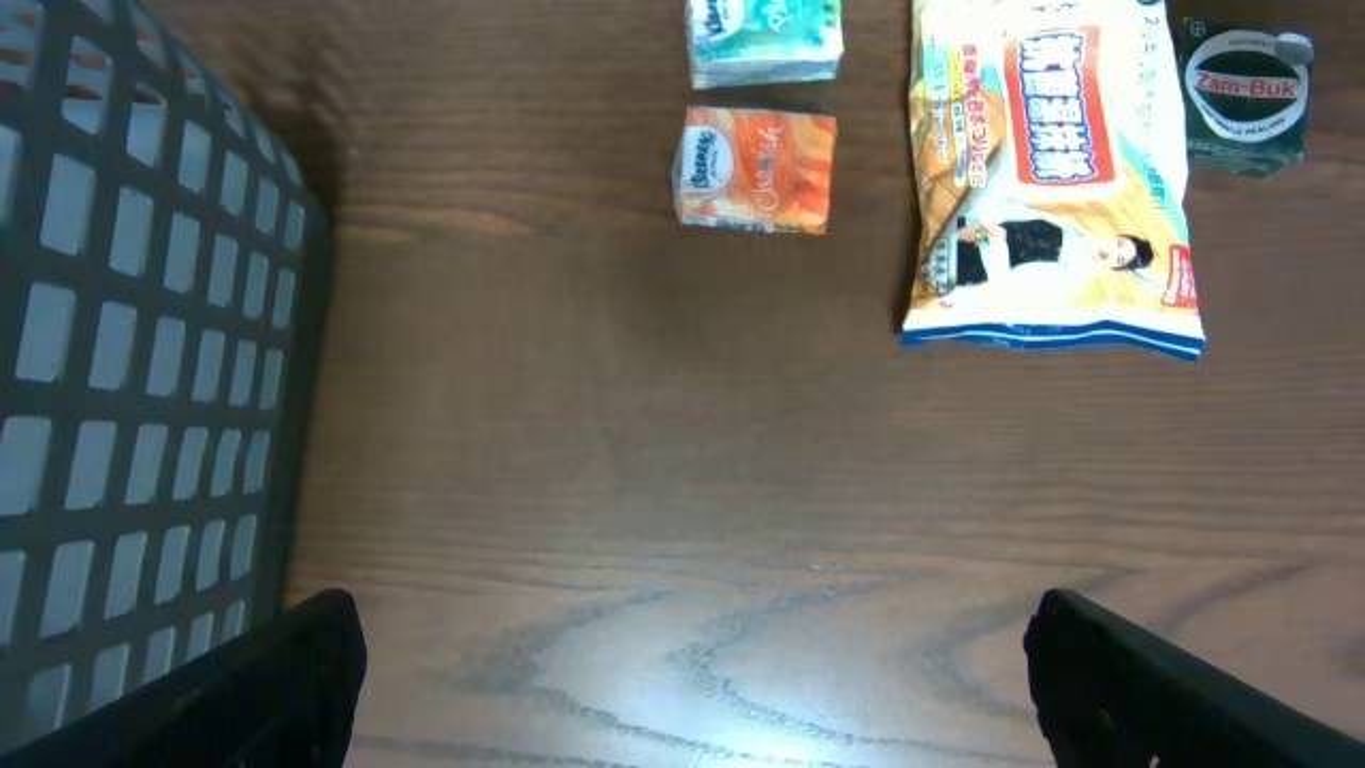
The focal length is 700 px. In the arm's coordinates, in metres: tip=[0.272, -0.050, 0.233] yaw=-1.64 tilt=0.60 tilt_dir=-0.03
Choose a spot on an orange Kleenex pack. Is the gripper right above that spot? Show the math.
Orange Kleenex pack: at (756, 152)
Spot straight below the gripper: (699, 526)
Offset right in the image ≈ 0.026 m
Offset up in the image ≈ 0.175 m
Image right, in the arm's axes = (cos(yaw), sin(yaw)) = (cos(-1.64), sin(-1.64)) = (-0.069, -0.998)
Image up, in the arm's axes = (-sin(yaw), cos(yaw)) = (0.998, -0.069)
Move = offset right · image right + offset up · image up = 0.026 · (-0.069, -0.998) + 0.175 · (0.998, -0.069) = (0.173, -0.038) m
New position = tip + move = (0.272, -0.050) + (0.173, -0.038) = (0.445, -0.088) m
Distance to move = √(0.173² + (-0.038)²) = 0.177 m
Lined up (within 0.02 m)? 0.177 ≥ 0.02, so no
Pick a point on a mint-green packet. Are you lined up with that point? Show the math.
Mint-green packet: at (760, 41)
Spot straight below the gripper: (699, 526)
Offset right in the image ≈ 0.028 m
Offset up in the image ≈ 0.229 m
Image right, in the arm's axes = (cos(yaw), sin(yaw)) = (cos(-1.64), sin(-1.64)) = (-0.069, -0.998)
Image up, in the arm's axes = (-sin(yaw), cos(yaw)) = (0.998, -0.069)
Move = offset right · image right + offset up · image up = 0.028 · (-0.069, -0.998) + 0.229 · (0.998, -0.069) = (0.227, -0.044) m
New position = tip + move = (0.272, -0.050) + (0.227, -0.044) = (0.499, -0.094) m
Distance to move = √(0.227² + (-0.044)²) = 0.231 m
Lined up (within 0.02 m)? 0.231 ≥ 0.02, so no
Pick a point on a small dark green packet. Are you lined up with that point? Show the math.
Small dark green packet: at (1244, 65)
Spot straight below the gripper: (699, 526)
Offset right in the image ≈ 0.255 m
Offset up in the image ≈ 0.217 m
Image right, in the arm's axes = (cos(yaw), sin(yaw)) = (cos(-1.64), sin(-1.64)) = (-0.069, -0.998)
Image up, in the arm's axes = (-sin(yaw), cos(yaw)) = (0.998, -0.069)
Move = offset right · image right + offset up · image up = 0.255 · (-0.069, -0.998) + 0.217 · (0.998, -0.069) = (0.199, -0.269) m
New position = tip + move = (0.272, -0.050) + (0.199, -0.269) = (0.471, -0.319) m
Distance to move = √(0.199² + (-0.269)²) = 0.335 m
Lined up (within 0.02 m)? 0.335 ≥ 0.02, so no
